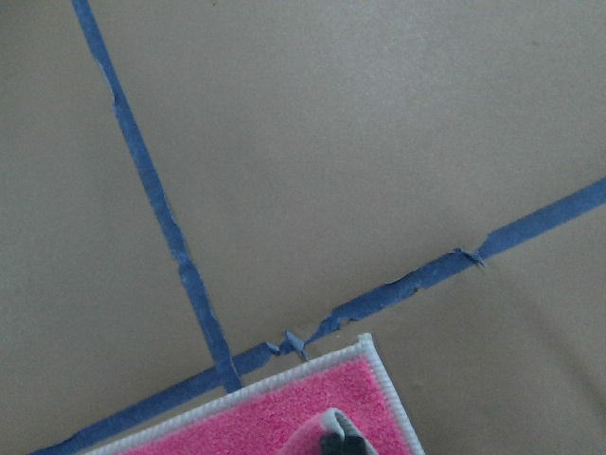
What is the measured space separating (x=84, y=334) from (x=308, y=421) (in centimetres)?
13.1

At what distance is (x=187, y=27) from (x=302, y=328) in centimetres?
18.4

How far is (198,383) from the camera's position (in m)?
0.22

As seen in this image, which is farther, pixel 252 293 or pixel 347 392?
pixel 252 293

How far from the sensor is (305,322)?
0.21 m

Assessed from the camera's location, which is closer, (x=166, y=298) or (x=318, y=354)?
(x=318, y=354)

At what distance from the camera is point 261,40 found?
0.799ft

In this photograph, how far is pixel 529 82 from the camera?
0.21 metres

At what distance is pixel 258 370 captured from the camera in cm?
21.5

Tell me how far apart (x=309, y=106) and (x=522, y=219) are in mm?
118

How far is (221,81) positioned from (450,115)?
0.410ft

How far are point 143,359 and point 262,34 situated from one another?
187 millimetres

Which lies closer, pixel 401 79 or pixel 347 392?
pixel 347 392

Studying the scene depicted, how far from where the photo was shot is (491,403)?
0.19 m

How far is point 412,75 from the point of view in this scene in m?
0.22

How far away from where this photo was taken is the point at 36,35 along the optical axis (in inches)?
10.97

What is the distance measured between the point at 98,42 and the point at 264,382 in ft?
0.73

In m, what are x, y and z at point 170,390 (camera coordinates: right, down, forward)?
(-0.068, 0.083, 0.223)

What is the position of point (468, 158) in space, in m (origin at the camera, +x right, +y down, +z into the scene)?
(0.079, -0.032, 0.210)

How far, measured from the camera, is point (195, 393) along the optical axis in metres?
0.22

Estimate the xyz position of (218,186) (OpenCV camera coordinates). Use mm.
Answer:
(-46, -21, 236)
